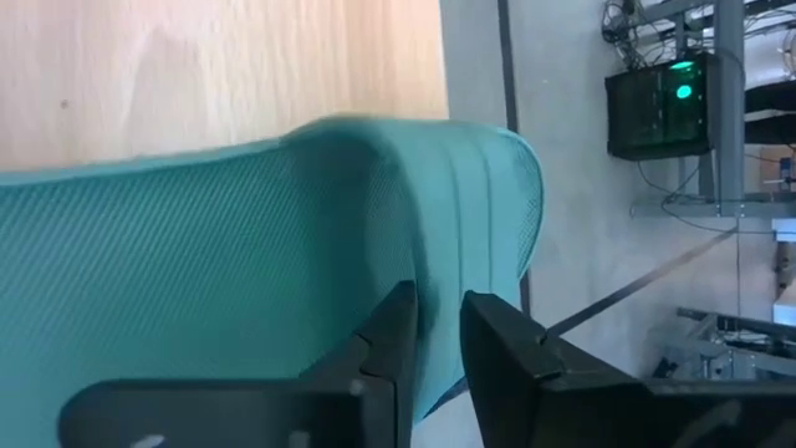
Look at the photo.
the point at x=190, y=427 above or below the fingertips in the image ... below
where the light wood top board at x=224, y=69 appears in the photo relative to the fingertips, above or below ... above
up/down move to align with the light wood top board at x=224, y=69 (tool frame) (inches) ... up: 2.3
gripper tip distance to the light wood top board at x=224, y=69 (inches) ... 4.2
